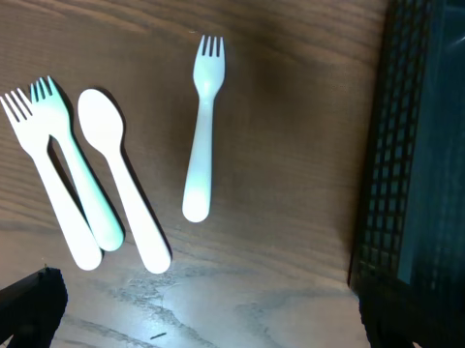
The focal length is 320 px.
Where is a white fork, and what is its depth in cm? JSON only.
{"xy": [209, 67], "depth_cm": 26.2}
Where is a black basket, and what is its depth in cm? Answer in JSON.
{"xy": [435, 214], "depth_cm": 26.0}
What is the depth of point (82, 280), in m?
0.258
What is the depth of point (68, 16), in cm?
27.7
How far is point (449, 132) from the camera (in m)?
0.265
